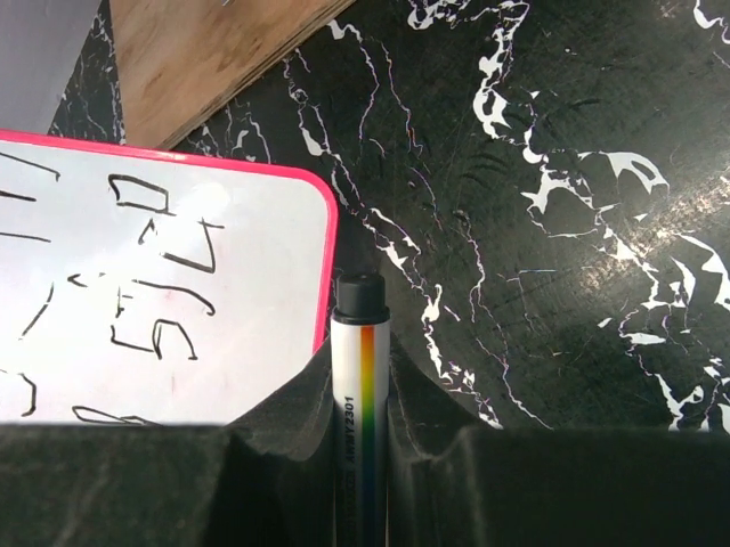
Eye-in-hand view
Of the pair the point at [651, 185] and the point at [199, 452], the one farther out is the point at [651, 185].
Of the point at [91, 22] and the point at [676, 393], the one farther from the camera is the point at [91, 22].
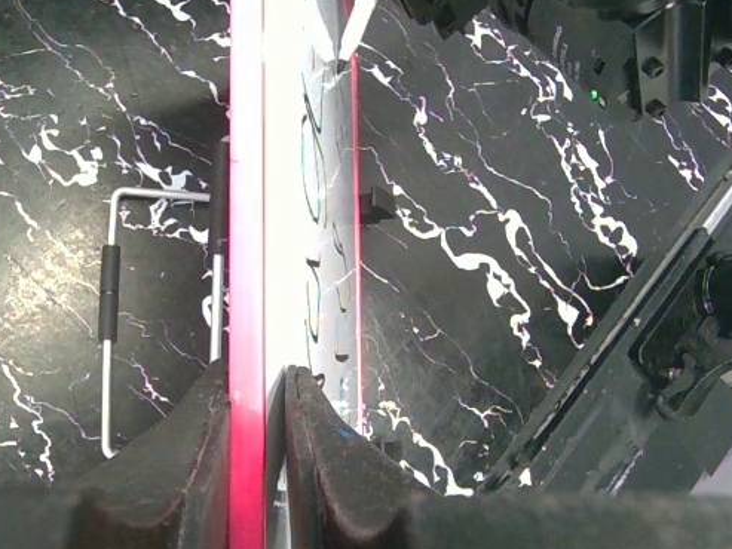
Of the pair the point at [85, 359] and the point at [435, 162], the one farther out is the point at [435, 162].
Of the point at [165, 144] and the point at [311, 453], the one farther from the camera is the point at [165, 144].
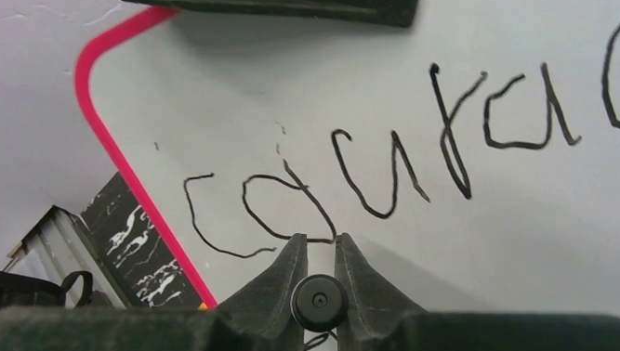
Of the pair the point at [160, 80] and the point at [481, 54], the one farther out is the point at [160, 80].
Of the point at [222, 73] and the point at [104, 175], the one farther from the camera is the point at [104, 175].
